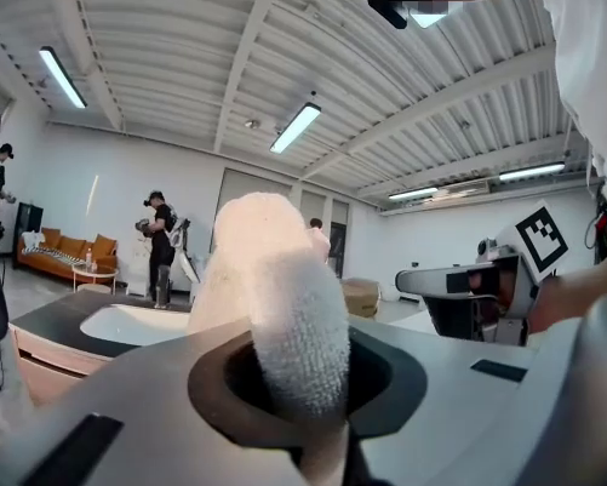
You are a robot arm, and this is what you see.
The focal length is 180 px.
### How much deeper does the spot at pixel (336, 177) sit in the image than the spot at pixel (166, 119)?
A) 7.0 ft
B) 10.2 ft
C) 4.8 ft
A) 7.0 ft

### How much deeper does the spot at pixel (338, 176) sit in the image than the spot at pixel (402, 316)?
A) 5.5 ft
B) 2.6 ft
B) 2.6 ft

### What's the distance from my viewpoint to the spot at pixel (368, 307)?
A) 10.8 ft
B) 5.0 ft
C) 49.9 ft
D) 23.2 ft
A) 10.8 ft

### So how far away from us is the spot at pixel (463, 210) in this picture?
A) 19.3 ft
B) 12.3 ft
B) 12.3 ft

